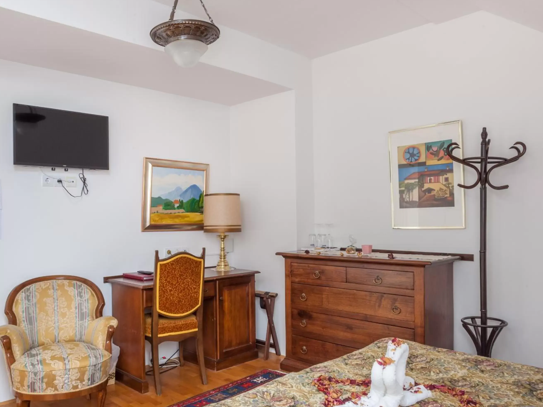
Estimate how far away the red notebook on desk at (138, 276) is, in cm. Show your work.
Opposite edges: (122, 276), (154, 276)
Physical size ≈ 26.2 cm
Size in the image = 154 − 122 = 32 px
Focal length ≈ 450 px
Distance = focal length × physical size / size in the image = 450 × 26.2 / 32 = 368.4 cm
